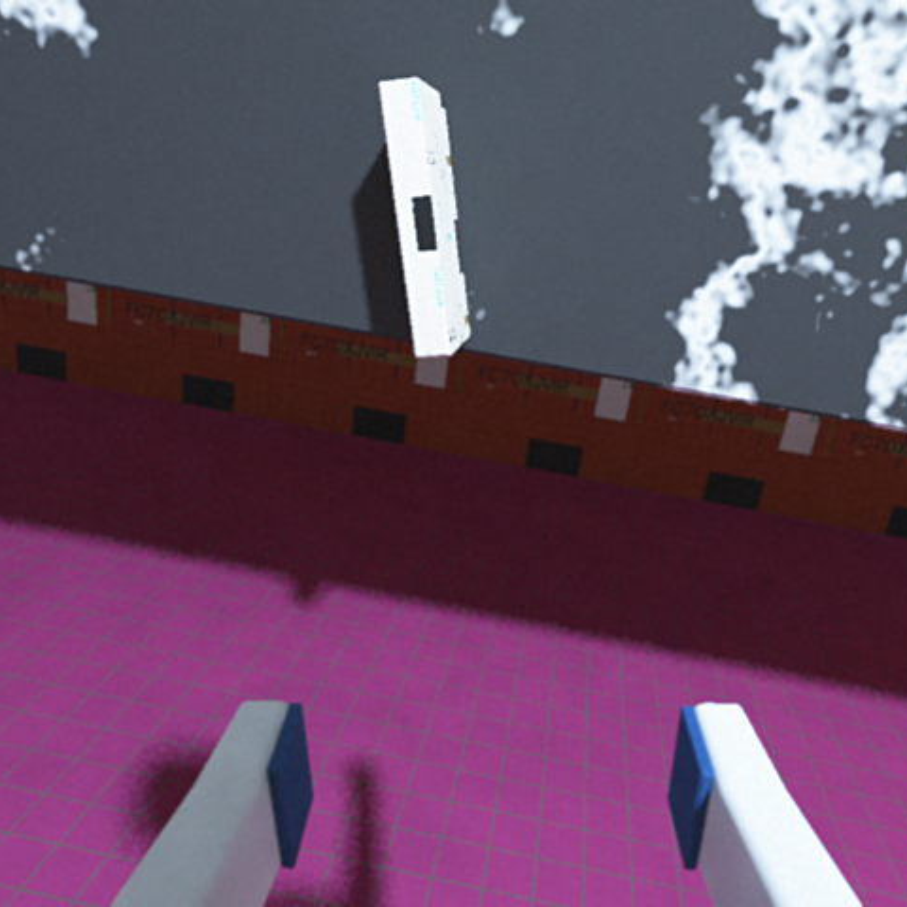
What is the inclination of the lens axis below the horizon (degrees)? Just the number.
69
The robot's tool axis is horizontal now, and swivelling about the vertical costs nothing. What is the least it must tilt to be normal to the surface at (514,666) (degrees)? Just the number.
0
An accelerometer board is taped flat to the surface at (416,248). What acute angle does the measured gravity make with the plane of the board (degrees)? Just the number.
90
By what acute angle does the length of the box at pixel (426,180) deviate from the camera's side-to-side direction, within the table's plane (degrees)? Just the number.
83
